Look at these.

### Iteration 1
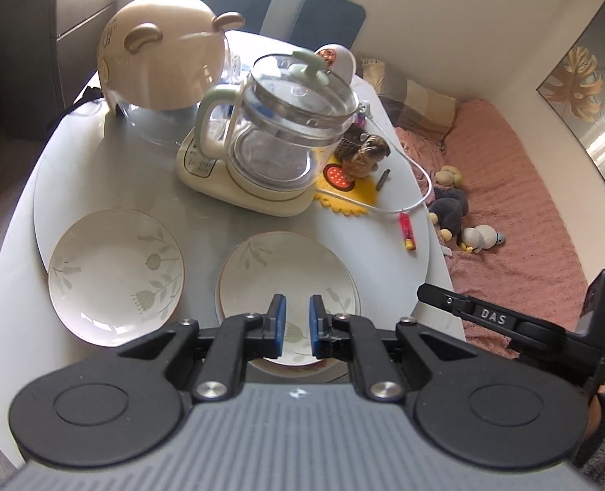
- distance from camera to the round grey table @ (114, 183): 0.39 m

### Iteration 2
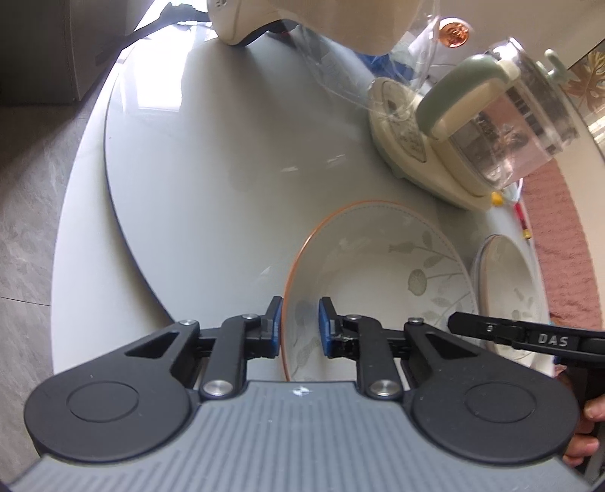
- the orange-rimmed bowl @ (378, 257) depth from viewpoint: 0.22 m
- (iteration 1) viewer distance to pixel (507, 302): 1.18 m
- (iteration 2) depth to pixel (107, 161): 0.18 m
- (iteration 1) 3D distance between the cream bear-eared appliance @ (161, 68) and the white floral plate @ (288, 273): 0.36 m
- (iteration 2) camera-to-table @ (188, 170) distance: 0.21 m
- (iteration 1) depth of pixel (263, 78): 0.31 m
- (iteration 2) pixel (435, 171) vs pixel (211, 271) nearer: pixel (211, 271)
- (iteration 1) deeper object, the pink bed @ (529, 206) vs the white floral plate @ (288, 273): the pink bed
